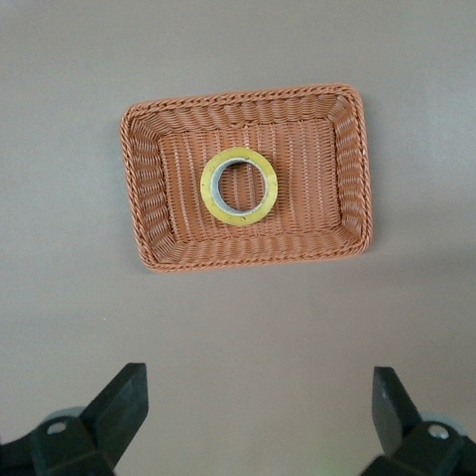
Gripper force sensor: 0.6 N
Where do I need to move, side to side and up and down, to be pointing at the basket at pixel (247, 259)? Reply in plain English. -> Relative to where the gripper currently aims, the basket at pixel (247, 259) lies 45 millimeters to the left and 2 millimeters up.
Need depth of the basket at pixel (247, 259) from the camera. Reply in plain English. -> In this image, the depth of the basket at pixel (247, 259) is roughly 567 millimeters.
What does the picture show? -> A yellow ring like a roll of tape sits in a brown woven basket on a plain grey surface, with two black gripper fingers at the bottom.
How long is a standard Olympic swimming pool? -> 50 metres
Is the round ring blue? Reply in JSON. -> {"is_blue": false, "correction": "The ring is yellow with a pale inner edge."}
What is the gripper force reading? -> The gripper force reads 0.6 N.
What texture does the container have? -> It has a woven, wicker-like texture with a braided rim.
